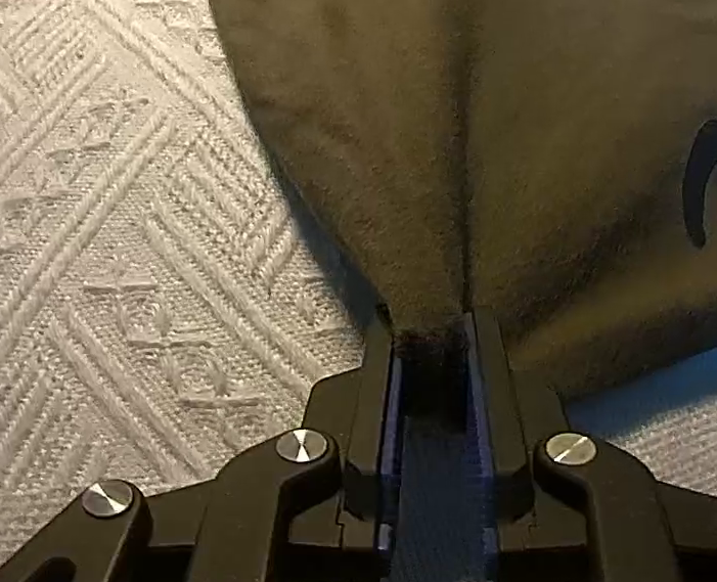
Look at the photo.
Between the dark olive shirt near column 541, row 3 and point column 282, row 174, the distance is 102 mm.
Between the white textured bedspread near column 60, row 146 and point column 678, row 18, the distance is 203 mm.
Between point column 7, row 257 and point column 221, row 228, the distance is 55 mm.
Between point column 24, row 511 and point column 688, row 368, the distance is 155 mm.
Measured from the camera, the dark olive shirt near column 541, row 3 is 178 mm away.
